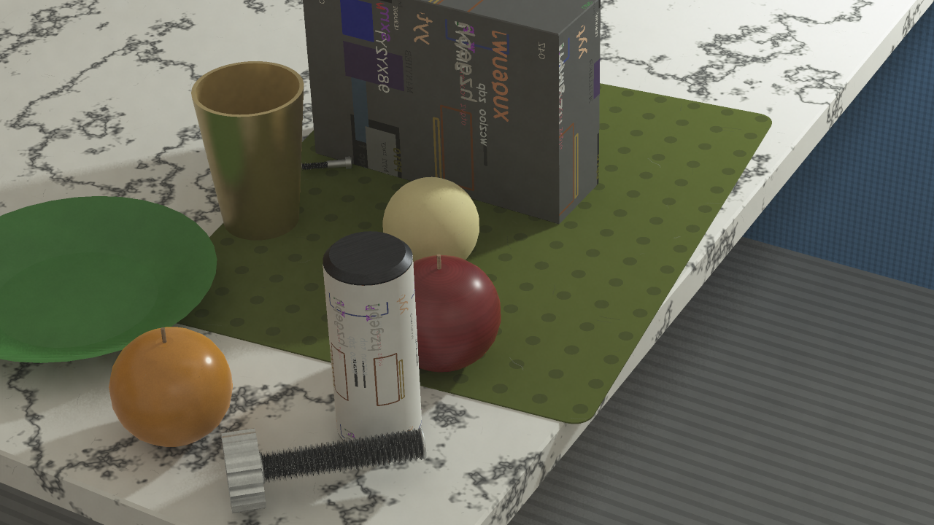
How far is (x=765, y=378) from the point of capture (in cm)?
255.3

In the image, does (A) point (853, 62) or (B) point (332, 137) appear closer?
(B) point (332, 137)

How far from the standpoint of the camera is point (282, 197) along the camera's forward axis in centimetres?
138.5

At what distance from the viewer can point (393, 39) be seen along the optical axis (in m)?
1.397

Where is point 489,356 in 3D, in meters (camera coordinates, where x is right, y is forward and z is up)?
(0.015, 1.281, -0.061)

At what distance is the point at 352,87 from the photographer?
4.731 feet

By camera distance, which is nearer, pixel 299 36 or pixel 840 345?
pixel 299 36

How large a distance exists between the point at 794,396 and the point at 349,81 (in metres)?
1.233

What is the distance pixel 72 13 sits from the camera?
1.704 m

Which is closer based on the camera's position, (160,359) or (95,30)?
(160,359)

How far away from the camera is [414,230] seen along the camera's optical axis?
131.9cm

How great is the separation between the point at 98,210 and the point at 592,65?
36.8 centimetres

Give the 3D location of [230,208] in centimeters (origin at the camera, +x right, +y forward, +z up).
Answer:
(-16.7, 138.9, 3.8)

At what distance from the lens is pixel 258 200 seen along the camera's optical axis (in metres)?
1.377

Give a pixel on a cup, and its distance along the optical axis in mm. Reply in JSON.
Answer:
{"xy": [253, 144], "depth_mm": 1346}

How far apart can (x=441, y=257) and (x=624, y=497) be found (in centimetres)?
117.1

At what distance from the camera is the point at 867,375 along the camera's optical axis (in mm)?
2552

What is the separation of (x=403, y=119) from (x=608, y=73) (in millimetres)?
231
